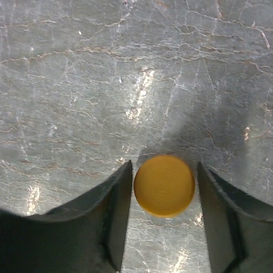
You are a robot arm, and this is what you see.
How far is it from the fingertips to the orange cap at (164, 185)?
About 1.4 cm.
